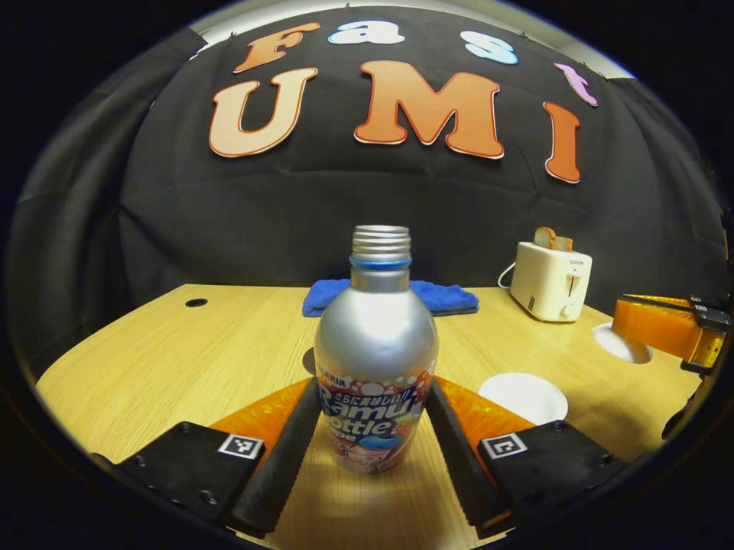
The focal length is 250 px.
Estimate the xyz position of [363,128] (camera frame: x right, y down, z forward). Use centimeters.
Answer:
(-0.8, -35.7, 43.8)

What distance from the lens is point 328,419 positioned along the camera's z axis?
0.113m

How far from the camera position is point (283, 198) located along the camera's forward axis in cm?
49.0

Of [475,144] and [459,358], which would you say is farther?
[475,144]

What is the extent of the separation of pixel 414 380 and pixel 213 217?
595 millimetres

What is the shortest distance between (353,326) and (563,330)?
50.9cm

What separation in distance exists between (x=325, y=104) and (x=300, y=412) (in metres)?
0.608

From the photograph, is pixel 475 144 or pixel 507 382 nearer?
pixel 507 382

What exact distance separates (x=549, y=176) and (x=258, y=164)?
794 mm

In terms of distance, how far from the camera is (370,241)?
0.097 metres

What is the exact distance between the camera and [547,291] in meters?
0.415

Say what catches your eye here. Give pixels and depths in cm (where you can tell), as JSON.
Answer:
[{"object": "white teacup", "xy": [522, 397]}, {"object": "silver aluminium water bottle", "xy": [375, 359]}, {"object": "wooden table", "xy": [184, 359], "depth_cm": 23.7}]

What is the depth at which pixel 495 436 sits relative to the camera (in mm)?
64

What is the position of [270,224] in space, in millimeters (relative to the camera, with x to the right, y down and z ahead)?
(-218, -129, 511)

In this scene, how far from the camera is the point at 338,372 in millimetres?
96

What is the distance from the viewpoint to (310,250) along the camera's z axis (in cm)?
54.4

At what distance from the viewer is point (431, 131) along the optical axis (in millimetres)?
449

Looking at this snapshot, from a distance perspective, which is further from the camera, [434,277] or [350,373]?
[434,277]
